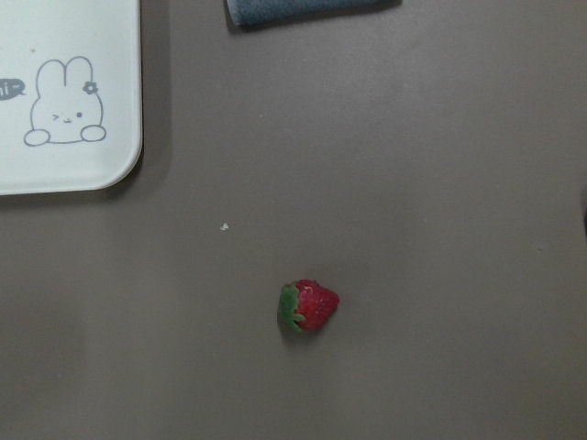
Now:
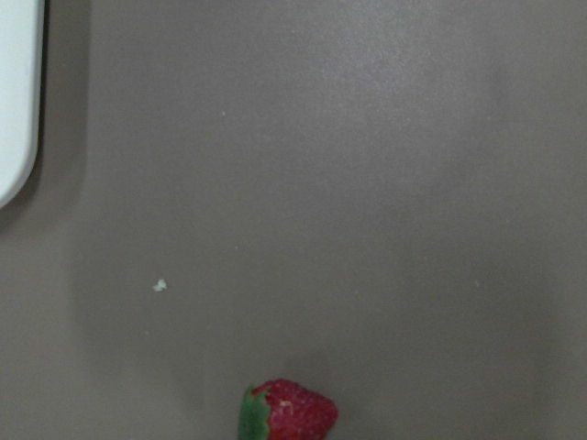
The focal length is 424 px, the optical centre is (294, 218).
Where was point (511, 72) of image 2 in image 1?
[446, 84]
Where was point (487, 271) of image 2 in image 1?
[431, 212]
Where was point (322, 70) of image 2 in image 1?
[324, 85]
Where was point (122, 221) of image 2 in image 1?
[198, 187]
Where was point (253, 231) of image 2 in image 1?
[283, 191]
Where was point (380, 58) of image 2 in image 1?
[361, 77]
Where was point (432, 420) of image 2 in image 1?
[398, 304]
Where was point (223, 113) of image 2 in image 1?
[260, 115]
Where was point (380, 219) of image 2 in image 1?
[363, 181]
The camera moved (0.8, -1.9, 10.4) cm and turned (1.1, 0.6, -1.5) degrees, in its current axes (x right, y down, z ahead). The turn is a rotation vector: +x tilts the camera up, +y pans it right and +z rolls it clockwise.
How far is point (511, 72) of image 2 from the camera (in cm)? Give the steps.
Same point in image 1: (446, 84)
Lens distortion: small
Corrected for the turn = (446, 84) rotated by (-1.1, -0.6, 1.5) degrees = (443, 97)
Shift in x = 443 - 511 = -68 px
Pixels from centre = 443 - 294 = 149 px
Depth = (focal length × move right - pixels from centre × move ahead) / shift = (424 × 0.8 - 149 × 10.4) / (-68) = (339.2 - 1549.6) / (-68) = -1210.4 / (-68) = 17.8 cm
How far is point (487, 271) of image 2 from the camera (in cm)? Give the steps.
Same point in image 1: (431, 212)
Lens distortion: small
Corrected for the turn = (431, 212) rotated by (-1.1, -0.6, 1.5) degrees = (426, 224)
Shift in x = 426 - 487 = -61 px
Pixels from centre = 426 - 294 = 132 px
Depth = (focal length × move right - pixels from centre × move ahead) / shift = (424 × 0.8 - 132 × 10.4) / (-61) = (339.2 - 1372.8) / (-61) = -1033.6 / (-61) = 16.9 cm
